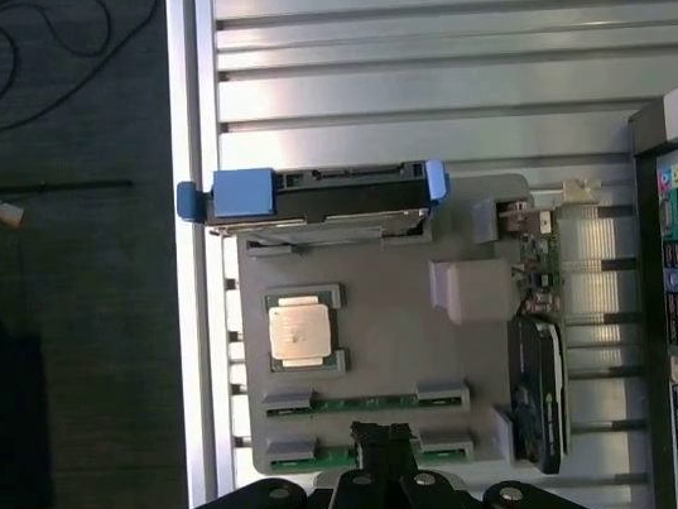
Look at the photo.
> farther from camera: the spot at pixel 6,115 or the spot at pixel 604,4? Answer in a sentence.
That's the spot at pixel 6,115.
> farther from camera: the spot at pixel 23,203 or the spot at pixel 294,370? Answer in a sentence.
That's the spot at pixel 23,203.
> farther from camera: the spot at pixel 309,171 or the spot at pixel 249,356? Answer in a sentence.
That's the spot at pixel 249,356.
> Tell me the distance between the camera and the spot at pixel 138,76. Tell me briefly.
Depth: 129.9 cm.
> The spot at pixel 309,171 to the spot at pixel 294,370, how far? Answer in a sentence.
It comes to 18.2 cm.
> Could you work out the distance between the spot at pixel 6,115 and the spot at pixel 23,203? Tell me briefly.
Estimated: 24.1 cm.
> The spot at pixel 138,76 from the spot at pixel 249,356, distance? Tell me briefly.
~116.1 cm
